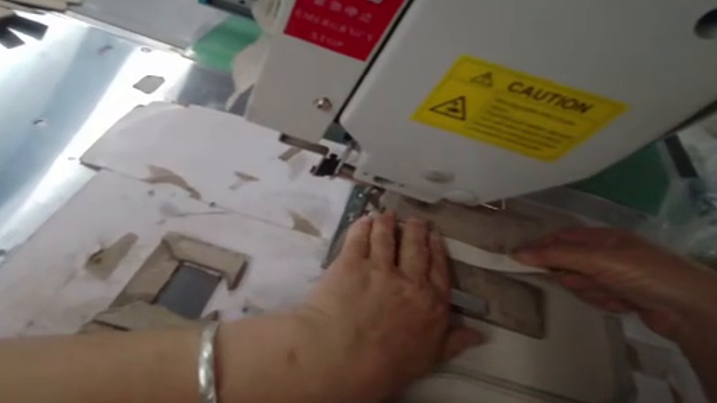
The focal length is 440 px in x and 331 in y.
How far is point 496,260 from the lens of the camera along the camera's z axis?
13.90 inches

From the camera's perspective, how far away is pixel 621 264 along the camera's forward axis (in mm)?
298

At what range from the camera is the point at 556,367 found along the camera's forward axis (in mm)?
326

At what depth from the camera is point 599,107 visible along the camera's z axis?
16.7 centimetres

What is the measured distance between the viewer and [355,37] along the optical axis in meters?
0.159

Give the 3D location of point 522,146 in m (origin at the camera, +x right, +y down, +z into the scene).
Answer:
(0.065, -0.031, 0.189)

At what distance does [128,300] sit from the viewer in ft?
0.814

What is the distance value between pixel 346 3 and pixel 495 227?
287 mm

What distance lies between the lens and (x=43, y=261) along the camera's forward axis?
0.242 metres

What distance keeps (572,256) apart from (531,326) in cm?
6.9

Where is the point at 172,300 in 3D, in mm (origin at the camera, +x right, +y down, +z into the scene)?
(-112, 78, 263)

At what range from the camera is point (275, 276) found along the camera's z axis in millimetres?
295

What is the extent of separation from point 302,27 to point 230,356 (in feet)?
0.596

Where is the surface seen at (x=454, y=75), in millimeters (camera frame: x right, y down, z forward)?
(35, -62, 163)

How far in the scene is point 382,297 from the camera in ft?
0.822
